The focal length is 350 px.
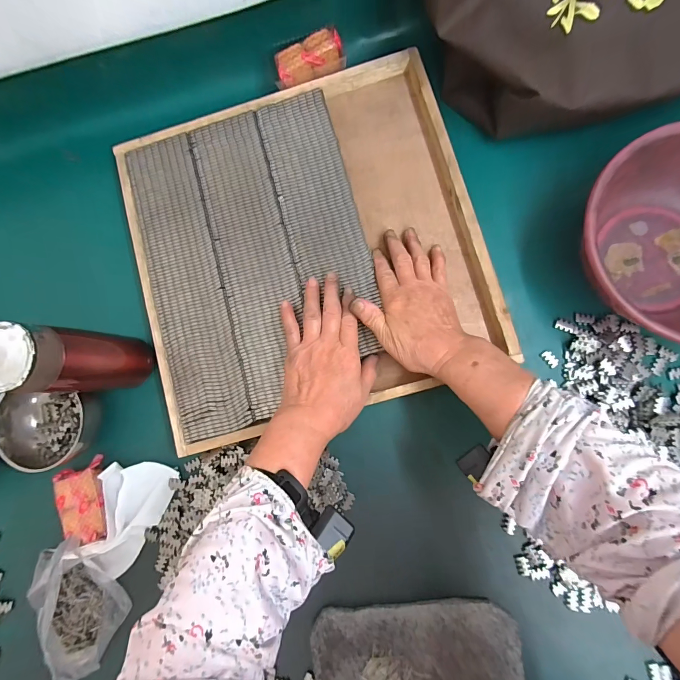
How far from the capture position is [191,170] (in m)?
0.435

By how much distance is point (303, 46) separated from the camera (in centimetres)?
41.0

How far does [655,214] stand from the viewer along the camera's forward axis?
0.392 metres

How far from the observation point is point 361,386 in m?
0.364

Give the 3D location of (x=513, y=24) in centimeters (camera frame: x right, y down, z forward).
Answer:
(17.2, -31.3, 34.5)

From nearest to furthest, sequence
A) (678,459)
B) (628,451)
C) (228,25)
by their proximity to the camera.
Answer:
(628,451) < (678,459) < (228,25)

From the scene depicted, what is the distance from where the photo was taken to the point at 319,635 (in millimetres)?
381

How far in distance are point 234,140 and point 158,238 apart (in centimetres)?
15.4

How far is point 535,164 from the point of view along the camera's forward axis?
41.5cm

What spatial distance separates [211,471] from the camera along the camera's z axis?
40.9 centimetres

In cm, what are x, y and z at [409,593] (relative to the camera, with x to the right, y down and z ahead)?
(7.9, 28.8, 39.6)

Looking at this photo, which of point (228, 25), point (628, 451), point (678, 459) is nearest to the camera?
point (628, 451)

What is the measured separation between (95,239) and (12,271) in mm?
137

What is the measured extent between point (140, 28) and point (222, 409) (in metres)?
0.440

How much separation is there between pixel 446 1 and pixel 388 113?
11.9 cm

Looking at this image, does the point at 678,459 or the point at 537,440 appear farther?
the point at 678,459

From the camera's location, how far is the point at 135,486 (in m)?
0.418

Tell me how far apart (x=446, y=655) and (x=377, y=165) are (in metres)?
0.568

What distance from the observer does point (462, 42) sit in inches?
14.00

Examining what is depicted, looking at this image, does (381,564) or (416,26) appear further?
(416,26)

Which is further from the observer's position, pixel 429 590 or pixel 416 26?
pixel 416 26

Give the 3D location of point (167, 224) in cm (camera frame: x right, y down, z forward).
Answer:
(-21.3, -14.3, 43.1)

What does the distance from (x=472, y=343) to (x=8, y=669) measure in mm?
681
